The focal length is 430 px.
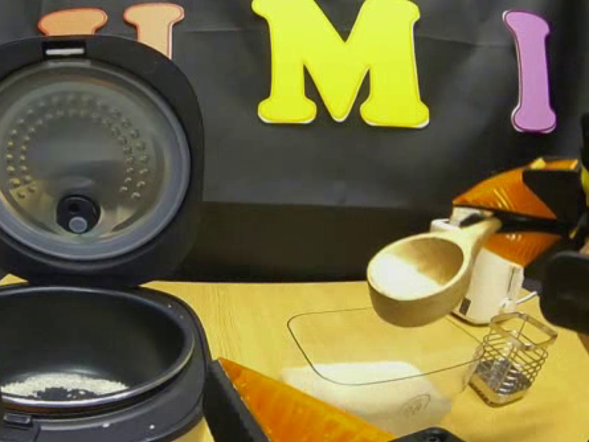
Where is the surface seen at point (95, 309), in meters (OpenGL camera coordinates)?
(-0.163, -0.089, -0.322)

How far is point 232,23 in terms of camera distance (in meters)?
0.733

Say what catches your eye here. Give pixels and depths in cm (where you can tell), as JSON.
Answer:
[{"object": "spoon", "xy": [428, 273]}, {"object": "chopstick holder", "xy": [510, 356]}, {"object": "rice cooker", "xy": [72, 401], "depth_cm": 16.7}, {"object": "toaster", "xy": [489, 277]}, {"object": "tray", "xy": [377, 356], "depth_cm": 54.8}]

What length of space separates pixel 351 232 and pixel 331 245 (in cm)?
5.0

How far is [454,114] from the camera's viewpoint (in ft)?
2.580

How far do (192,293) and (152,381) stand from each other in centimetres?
54.9

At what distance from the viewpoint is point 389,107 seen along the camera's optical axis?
0.780m

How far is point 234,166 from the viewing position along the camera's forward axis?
774mm

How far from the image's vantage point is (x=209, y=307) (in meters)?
0.684

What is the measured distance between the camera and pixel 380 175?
813mm

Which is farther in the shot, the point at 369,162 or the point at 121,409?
the point at 369,162

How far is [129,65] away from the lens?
0.266 metres

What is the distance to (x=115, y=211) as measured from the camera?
1.090ft

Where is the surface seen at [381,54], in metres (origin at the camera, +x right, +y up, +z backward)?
(0.198, 0.345, -0.755)

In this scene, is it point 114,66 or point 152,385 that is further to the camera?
point 114,66

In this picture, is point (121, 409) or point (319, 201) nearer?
point (121, 409)

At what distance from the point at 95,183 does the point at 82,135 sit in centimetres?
4.8

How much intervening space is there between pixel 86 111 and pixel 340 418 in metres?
0.294
